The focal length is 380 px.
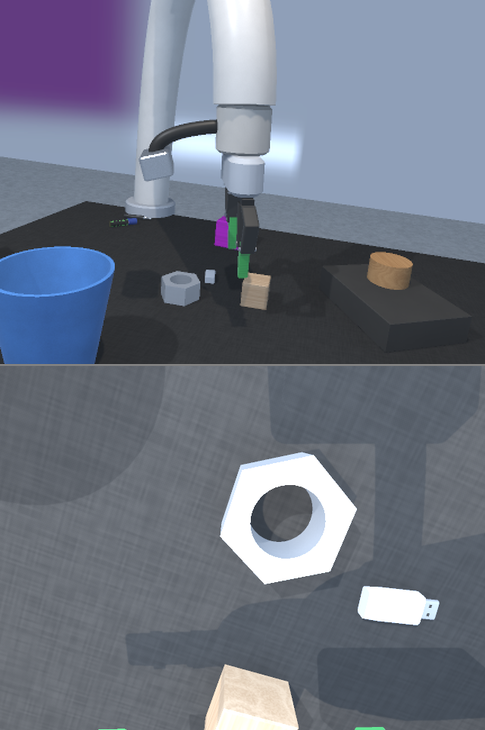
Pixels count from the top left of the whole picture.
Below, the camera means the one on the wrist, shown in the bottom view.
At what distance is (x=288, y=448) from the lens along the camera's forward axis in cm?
13.5

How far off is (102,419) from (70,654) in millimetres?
95

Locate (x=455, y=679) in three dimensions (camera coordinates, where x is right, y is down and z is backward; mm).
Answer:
(92, 56, -165)

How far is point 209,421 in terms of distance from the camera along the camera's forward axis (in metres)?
0.13

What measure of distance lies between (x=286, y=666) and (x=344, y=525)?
0.231 ft

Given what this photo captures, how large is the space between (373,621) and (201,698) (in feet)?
0.26

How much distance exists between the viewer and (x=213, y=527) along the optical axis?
14.3 centimetres

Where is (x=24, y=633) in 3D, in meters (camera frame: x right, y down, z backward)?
(-0.089, 0.035, -0.153)

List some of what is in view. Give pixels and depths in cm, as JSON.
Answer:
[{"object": "plug", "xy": [395, 606], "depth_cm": 14.5}, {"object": "nut", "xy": [305, 545], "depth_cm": 13.1}, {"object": "block", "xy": [250, 703], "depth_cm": 14.1}]

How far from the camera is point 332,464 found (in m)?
0.14

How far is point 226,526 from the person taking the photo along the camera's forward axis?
12.2 cm

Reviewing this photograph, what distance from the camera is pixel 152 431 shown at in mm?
132

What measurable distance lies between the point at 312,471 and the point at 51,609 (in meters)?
0.11

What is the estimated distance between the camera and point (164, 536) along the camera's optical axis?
14.3cm

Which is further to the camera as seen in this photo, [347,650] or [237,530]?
[347,650]

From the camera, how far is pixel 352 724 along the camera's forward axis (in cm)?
17.0
